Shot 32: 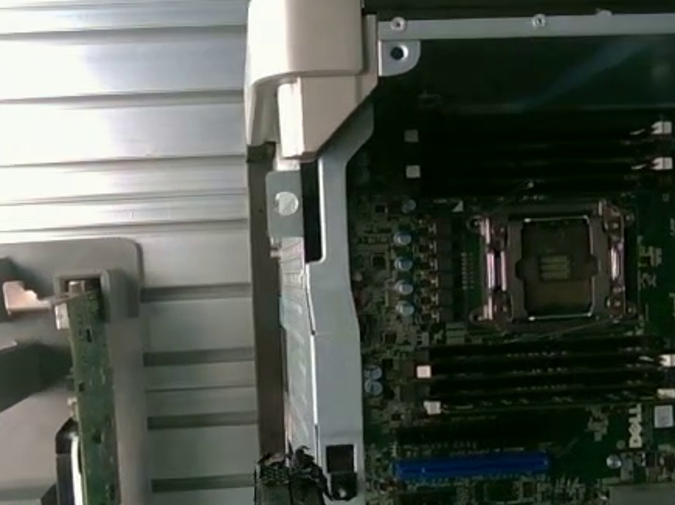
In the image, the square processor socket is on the right.
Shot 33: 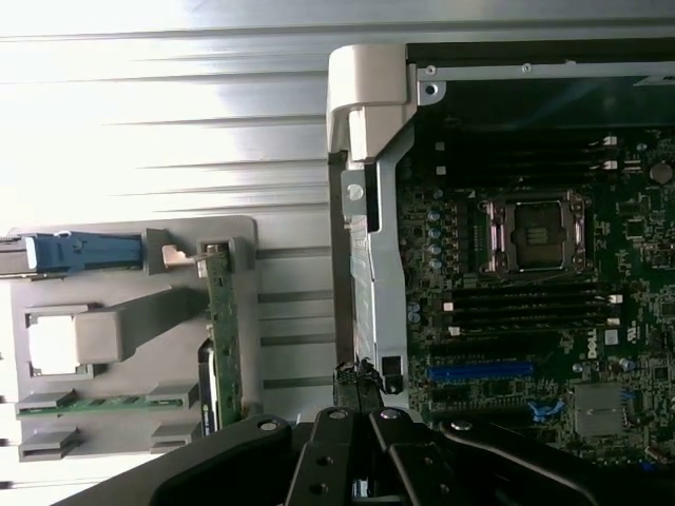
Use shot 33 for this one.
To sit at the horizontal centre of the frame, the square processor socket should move left.
